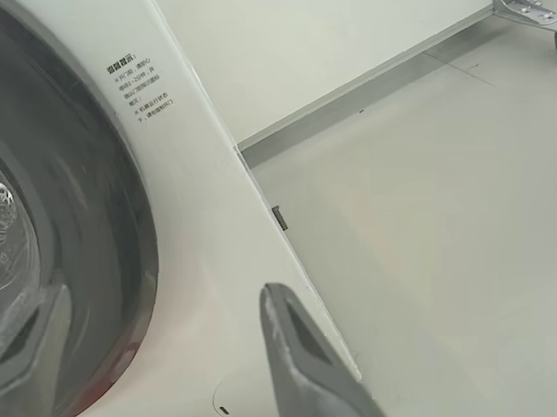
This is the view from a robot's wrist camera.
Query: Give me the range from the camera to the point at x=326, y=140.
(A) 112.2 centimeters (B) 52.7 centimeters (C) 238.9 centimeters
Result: A
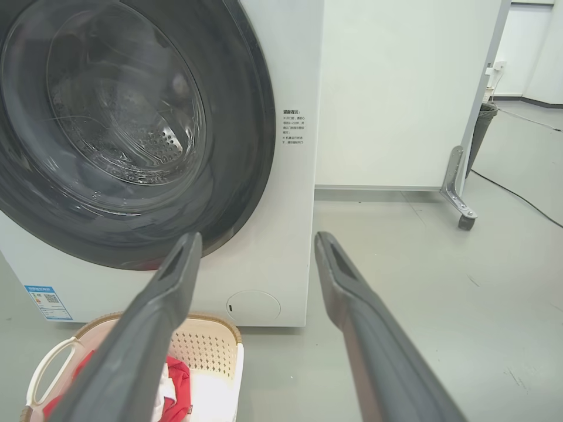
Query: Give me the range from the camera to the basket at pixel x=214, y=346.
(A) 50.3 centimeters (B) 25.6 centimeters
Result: A
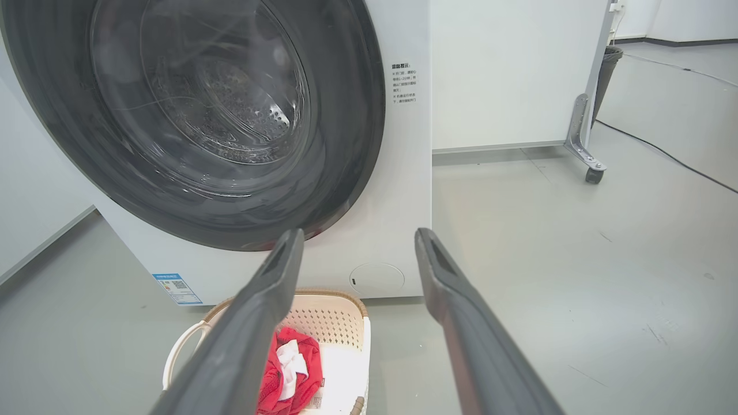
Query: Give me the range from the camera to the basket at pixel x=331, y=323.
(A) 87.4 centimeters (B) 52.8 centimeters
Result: B
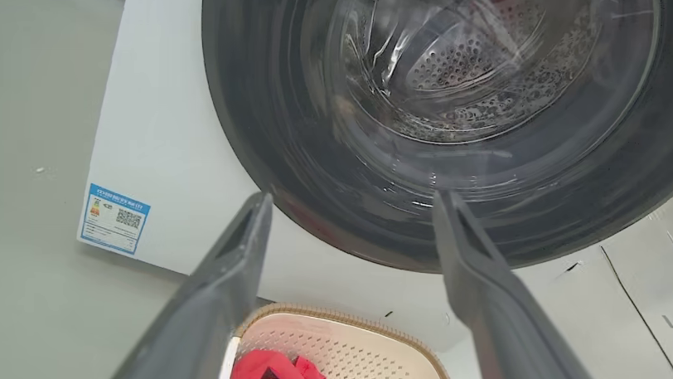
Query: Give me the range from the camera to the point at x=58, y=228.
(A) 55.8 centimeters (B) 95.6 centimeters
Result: A
